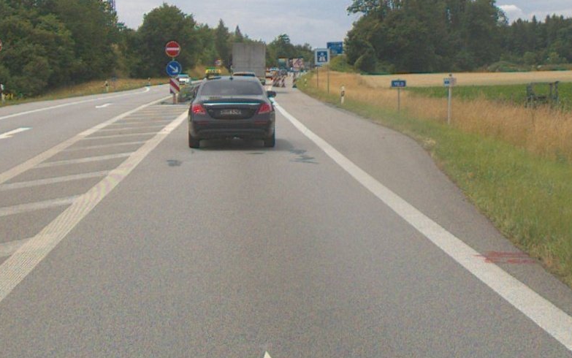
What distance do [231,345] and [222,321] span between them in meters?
0.52

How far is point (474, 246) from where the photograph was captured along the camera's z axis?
10.7 metres

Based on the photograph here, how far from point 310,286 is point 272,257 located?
1322mm

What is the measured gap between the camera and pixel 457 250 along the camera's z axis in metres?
10.5

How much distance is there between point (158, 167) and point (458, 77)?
13154 mm

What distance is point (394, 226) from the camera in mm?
12119

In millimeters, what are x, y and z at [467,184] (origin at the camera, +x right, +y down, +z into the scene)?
(2447, 61, 16120)

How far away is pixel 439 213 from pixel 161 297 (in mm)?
5773

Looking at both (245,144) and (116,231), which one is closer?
(116,231)

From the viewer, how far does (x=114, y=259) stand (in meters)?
9.71

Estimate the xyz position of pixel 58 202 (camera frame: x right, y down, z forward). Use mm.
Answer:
(-2694, 260, 13969)

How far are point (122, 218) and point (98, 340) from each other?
566 cm

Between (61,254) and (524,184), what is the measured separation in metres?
6.63

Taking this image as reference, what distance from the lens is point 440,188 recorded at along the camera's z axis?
16077 millimetres

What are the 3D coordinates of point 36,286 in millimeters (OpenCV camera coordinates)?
(-1760, 722, 8363)

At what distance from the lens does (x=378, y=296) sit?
8308 mm

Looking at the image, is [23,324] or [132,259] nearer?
[23,324]

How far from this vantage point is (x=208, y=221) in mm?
12275

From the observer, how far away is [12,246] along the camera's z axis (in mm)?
10421

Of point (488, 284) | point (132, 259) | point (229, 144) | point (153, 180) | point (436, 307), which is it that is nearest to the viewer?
point (436, 307)

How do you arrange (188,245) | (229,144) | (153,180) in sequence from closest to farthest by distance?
(188,245) < (153,180) < (229,144)

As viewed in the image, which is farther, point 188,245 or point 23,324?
point 188,245

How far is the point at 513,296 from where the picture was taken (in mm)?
8281
